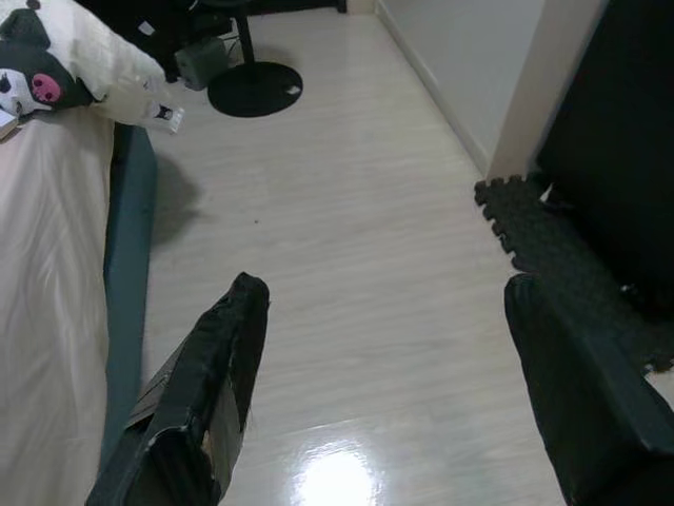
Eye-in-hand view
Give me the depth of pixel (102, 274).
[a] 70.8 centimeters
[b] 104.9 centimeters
a
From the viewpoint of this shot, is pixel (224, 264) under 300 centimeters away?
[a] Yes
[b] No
a
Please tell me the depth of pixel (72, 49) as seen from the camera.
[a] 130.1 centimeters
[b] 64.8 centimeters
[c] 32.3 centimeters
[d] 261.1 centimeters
b
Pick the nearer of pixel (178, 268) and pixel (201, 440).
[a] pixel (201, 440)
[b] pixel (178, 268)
a
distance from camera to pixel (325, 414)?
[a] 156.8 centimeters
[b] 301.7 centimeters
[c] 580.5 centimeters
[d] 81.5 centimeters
d
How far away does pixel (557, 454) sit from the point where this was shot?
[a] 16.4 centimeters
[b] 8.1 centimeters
b
